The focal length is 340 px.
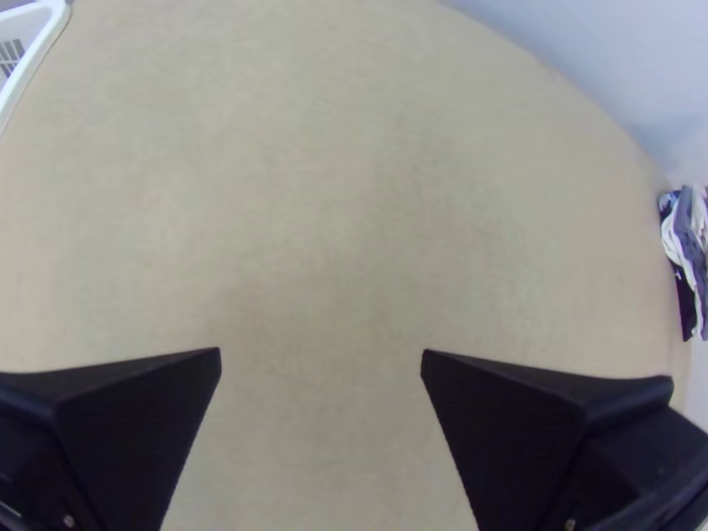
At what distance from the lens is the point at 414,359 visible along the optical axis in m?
0.227

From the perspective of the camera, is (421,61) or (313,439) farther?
(421,61)

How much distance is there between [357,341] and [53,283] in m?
0.205

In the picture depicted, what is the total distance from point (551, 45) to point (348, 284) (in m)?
0.500

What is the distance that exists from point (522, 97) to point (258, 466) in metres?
0.449

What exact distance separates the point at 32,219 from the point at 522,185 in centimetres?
41.3

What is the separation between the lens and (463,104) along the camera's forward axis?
0.292 metres

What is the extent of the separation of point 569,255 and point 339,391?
0.278 meters

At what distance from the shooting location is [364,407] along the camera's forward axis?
20.9 centimetres

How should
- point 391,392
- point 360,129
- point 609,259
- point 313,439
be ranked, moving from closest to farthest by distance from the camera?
point 313,439 → point 391,392 → point 360,129 → point 609,259

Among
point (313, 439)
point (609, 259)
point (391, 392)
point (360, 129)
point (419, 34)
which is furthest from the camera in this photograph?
point (609, 259)

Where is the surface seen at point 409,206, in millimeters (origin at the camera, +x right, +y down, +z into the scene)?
(41, -43, 246)

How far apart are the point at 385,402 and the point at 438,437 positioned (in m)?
0.055

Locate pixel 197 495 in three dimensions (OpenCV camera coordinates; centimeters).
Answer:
(-9.5, 14.6, 16.1)

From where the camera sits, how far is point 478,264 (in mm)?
261

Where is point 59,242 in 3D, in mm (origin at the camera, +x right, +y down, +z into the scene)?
(-189, -16, 157)

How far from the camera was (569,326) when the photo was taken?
0.963 feet

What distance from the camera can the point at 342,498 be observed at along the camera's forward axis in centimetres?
19.3

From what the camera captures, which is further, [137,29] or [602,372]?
[602,372]

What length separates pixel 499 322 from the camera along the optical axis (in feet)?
0.849

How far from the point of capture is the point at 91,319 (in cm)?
15.9

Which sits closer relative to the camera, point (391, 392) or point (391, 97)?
point (391, 392)

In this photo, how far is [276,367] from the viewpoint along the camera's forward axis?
0.195m
